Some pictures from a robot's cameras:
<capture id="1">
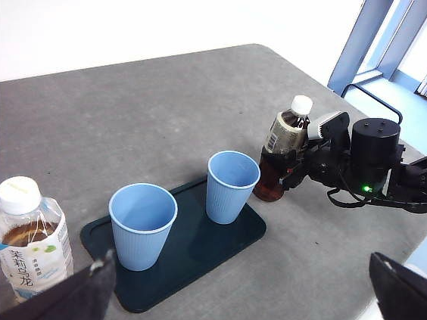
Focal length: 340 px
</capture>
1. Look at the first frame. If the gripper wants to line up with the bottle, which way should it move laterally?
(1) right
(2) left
(1) right
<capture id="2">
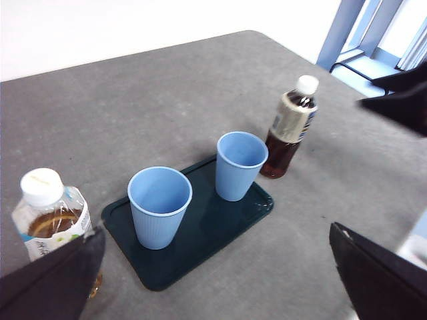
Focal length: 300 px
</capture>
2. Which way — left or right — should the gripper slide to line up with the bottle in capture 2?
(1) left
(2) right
(2) right
